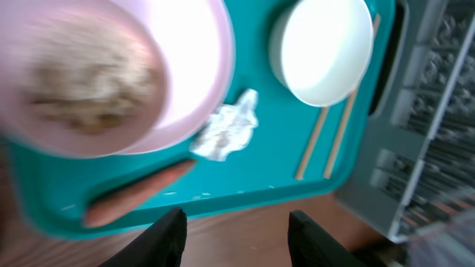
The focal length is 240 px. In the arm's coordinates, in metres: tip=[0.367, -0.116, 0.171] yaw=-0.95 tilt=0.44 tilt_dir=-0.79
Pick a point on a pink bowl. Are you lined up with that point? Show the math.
Pink bowl: pixel (45, 134)
Where the gripper would land: (164, 105)
Gap right in the image ~ -0.096 m
Gap up in the image ~ -0.005 m
Image right, in the arm's axes = (cos(yaw), sin(yaw)) = (cos(-0.95), sin(-0.95)) = (0.582, -0.813)
Image up, in the arm's axes = (-sin(yaw), cos(yaw)) = (0.813, 0.582)
Move = gap right * image right + gap up * image up = -0.096 * (0.582, -0.813) + (-0.005) * (0.813, 0.582) = (-0.060, 0.075) m
Target = tip + move = (0.367, -0.116) + (-0.060, 0.075) = (0.307, -0.041) m
Distance to move = sqrt((-0.060)**2 + 0.075**2) = 0.096 m
Lined up (within 0.02 m)? 0.096 >= 0.02, so no
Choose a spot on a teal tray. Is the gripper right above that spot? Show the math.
Teal tray: pixel (248, 182)
Where the gripper would land: (164, 105)
Gap right in the image ~ 0.099 m
Gap up in the image ~ -0.118 m
Image right, in the arm's axes = (cos(yaw), sin(yaw)) = (cos(-0.95), sin(-0.95)) = (0.582, -0.813)
Image up, in the arm's axes = (-sin(yaw), cos(yaw)) = (0.813, 0.582)
Move = gap right * image right + gap up * image up = 0.099 * (0.582, -0.813) + (-0.118) * (0.813, 0.582) = (-0.038, -0.149) m
Target = tip + move = (0.367, -0.116) + (-0.038, -0.149) = (0.329, -0.265) m
Distance to move = sqrt((-0.038)**2 + (-0.149)**2) = 0.154 m
Lined up (within 0.02 m)? 0.154 >= 0.02, so no
